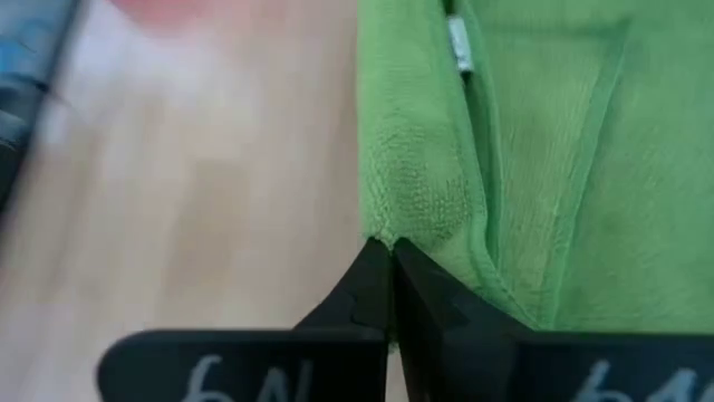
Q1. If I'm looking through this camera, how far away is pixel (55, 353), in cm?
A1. 23.1

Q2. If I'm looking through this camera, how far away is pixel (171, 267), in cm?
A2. 20.6

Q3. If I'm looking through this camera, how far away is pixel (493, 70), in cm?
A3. 14.6

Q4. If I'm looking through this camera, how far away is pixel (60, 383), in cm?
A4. 22.1

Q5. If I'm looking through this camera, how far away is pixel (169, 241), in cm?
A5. 21.2

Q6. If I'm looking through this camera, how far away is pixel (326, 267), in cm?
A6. 16.6

